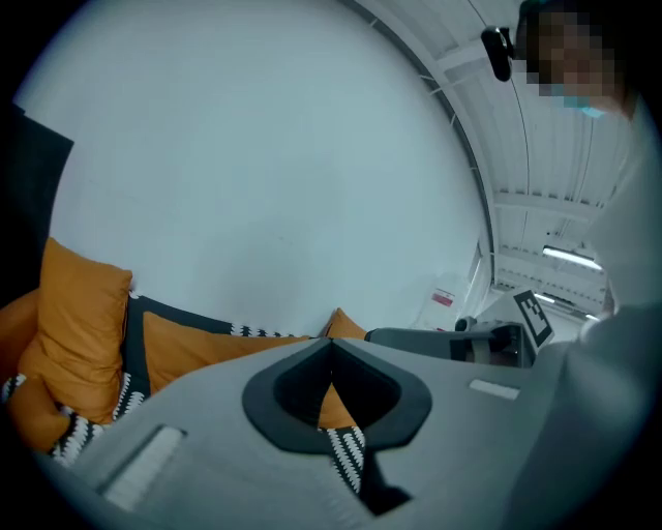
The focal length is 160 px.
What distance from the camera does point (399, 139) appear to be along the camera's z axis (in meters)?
0.753

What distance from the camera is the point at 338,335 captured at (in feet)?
2.294

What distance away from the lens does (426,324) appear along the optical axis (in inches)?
44.92

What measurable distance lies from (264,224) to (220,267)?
0.720 ft

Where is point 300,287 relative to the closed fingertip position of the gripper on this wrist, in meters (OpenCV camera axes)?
(-0.132, 0.048, 0.538)

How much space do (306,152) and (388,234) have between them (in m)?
0.583

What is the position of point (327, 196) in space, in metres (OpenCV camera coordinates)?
(-0.010, -0.281, 0.623)

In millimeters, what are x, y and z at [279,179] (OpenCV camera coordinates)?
(-184, -308, 521)

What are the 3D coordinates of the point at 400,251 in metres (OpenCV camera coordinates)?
(0.439, -0.076, 0.916)

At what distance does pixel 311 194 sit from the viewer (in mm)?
591

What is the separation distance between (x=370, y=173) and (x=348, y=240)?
364 millimetres

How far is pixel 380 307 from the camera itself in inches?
36.41

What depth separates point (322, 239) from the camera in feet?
2.139

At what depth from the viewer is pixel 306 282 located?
0.656 m

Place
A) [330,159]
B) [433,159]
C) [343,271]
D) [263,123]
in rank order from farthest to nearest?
1. [433,159]
2. [343,271]
3. [330,159]
4. [263,123]

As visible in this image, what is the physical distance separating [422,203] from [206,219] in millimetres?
1204

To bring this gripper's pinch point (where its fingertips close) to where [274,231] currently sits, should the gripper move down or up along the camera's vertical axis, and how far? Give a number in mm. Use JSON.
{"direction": "up", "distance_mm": 172}

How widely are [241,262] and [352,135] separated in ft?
2.427

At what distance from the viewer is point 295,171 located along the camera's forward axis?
53.9cm

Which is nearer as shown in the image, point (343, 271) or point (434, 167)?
point (343, 271)

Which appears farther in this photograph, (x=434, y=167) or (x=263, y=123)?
(x=434, y=167)

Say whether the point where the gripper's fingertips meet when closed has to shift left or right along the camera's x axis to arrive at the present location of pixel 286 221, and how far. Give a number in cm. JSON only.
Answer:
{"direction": "left", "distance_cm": 17.3}

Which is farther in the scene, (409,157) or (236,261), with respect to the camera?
(409,157)

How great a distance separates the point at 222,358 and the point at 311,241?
0.511 m

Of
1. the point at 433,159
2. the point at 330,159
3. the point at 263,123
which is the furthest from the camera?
the point at 433,159

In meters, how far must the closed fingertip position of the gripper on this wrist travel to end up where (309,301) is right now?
0.593

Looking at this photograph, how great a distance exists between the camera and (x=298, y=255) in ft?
2.024
